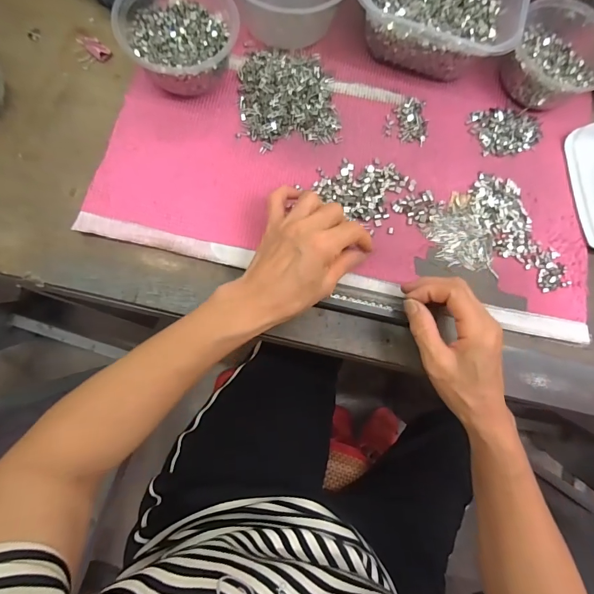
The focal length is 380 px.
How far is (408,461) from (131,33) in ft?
2.12

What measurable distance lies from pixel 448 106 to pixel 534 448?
1.00 metres

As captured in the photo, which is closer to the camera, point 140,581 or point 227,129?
point 140,581

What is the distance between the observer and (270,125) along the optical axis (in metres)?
0.40

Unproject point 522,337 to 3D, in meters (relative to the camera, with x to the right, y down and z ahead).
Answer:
(0.237, 0.042, 0.393)

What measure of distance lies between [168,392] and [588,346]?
422 mm

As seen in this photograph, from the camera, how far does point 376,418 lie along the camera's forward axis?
1027 millimetres

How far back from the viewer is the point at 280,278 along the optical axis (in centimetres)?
29.8

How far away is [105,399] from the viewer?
0.30 meters

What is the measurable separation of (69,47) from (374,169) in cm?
36.5

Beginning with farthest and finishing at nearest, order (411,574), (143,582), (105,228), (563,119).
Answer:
(411,574), (563,119), (105,228), (143,582)

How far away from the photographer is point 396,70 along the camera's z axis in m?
0.43

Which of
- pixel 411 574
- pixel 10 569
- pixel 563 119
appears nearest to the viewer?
pixel 10 569

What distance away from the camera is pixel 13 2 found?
0.42 m

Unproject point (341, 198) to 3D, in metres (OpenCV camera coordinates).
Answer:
(0.047, -0.104, 0.390)

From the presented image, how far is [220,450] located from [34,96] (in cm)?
47.9

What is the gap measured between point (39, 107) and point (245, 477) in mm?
514

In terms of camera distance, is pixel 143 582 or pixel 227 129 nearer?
pixel 143 582

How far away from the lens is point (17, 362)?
0.99 metres

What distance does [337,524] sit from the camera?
0.43 m

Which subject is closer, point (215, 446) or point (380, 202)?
point (380, 202)

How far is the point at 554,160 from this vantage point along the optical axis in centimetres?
42.0

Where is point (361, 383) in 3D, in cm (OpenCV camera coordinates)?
(18.5, 24.5, 108.2)
